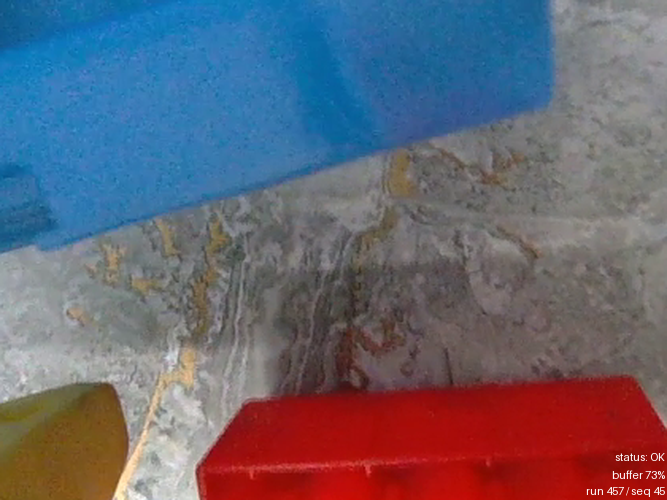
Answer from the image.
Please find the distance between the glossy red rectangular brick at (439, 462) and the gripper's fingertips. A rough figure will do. Looks like 1 centimetre.
